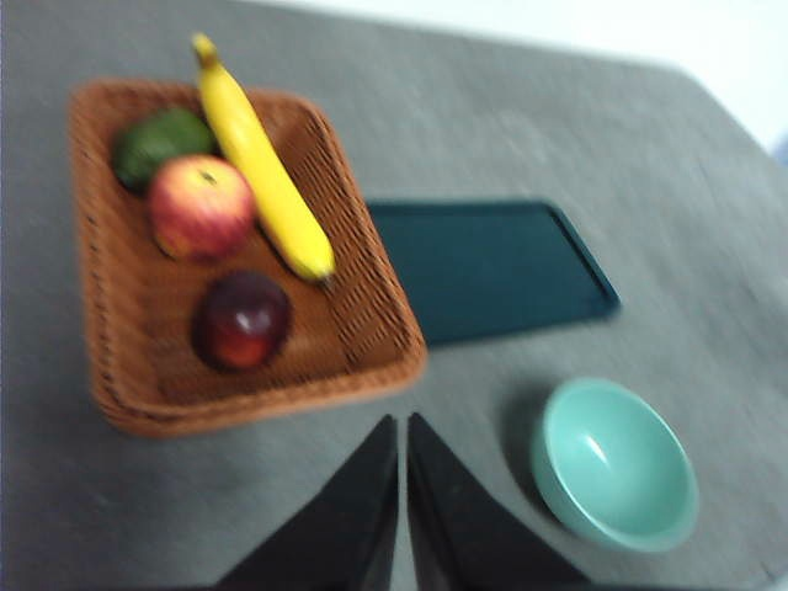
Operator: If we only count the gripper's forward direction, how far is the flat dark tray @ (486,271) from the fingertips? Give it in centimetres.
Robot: 40.7 cm.
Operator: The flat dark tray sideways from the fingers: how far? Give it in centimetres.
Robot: Right: 7.9 cm.
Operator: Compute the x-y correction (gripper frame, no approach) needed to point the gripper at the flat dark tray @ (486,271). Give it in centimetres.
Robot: Right: 7.9 cm, then down: 9.4 cm.
